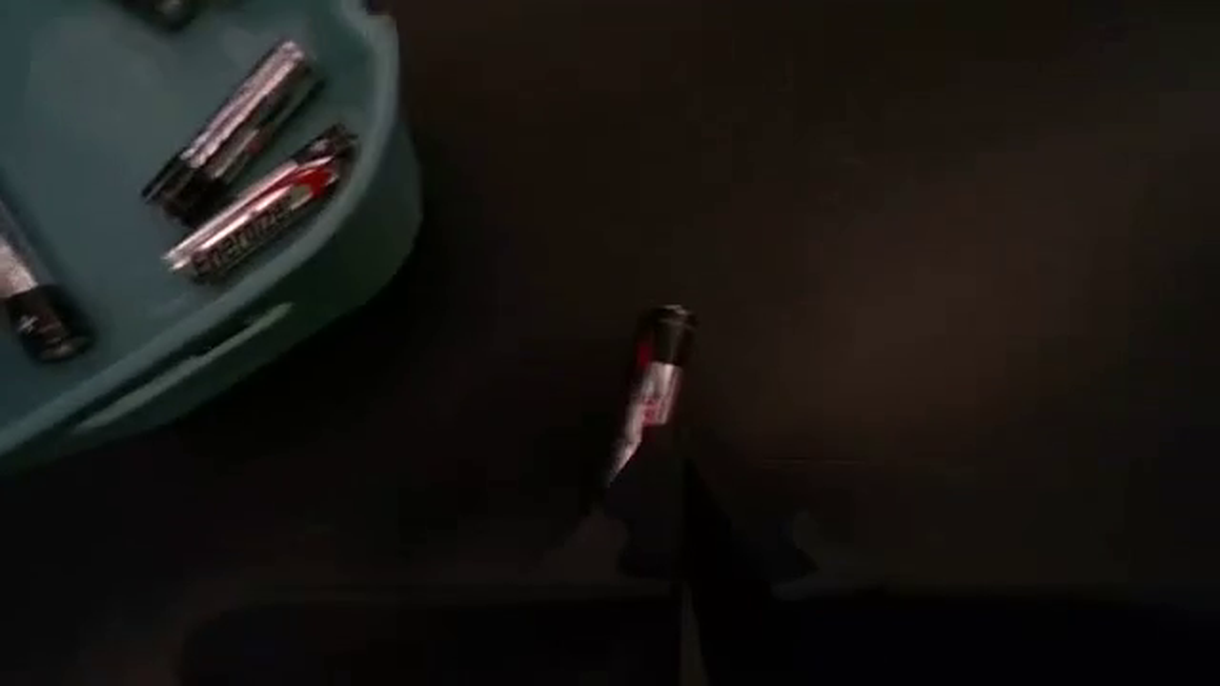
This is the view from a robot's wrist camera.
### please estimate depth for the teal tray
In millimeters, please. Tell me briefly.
It's about 132 mm away.

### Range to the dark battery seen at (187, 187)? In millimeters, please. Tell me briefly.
Roughly 125 mm from the viewpoint.

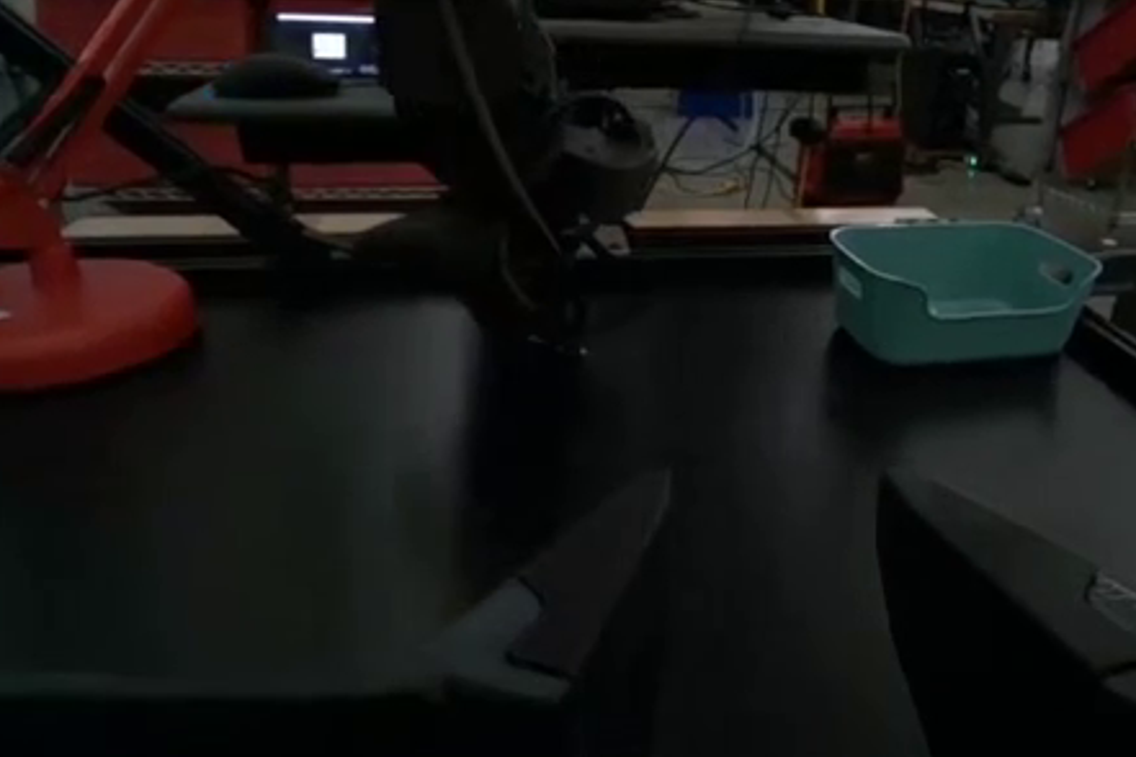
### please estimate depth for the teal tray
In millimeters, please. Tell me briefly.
It's about 590 mm away.

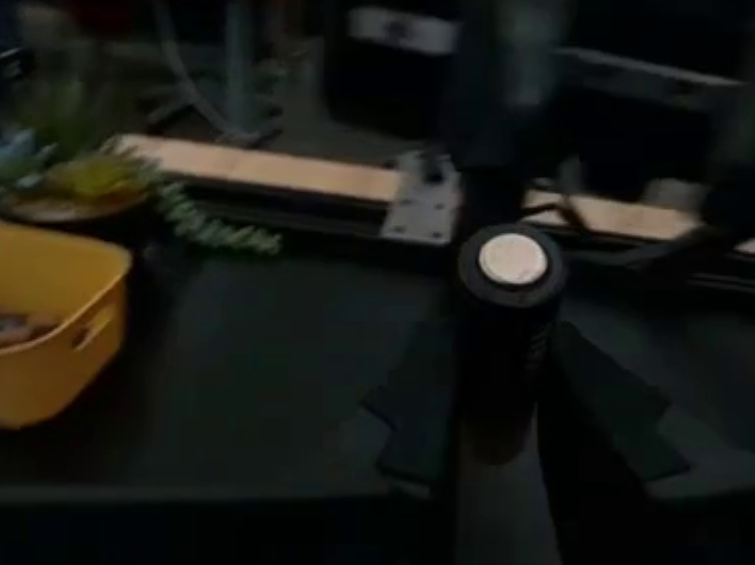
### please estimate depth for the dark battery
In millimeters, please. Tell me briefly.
It's about 82 mm away.

